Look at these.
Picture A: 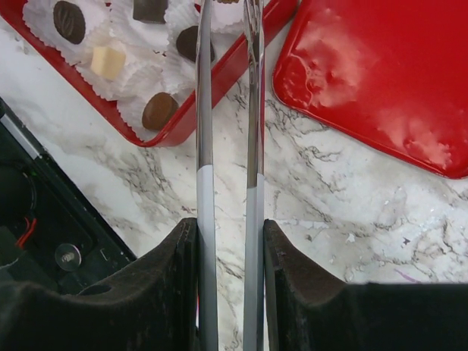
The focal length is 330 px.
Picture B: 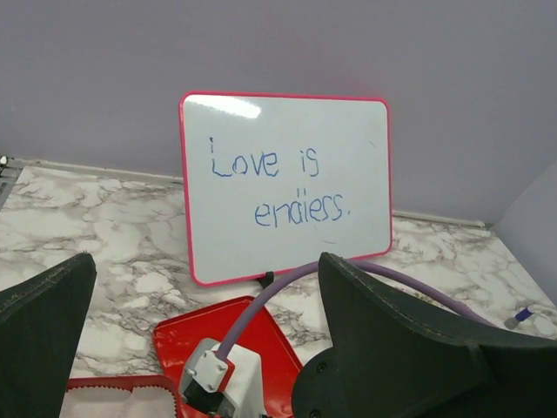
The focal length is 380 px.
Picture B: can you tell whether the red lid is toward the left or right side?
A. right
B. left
B
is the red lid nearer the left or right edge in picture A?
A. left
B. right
B
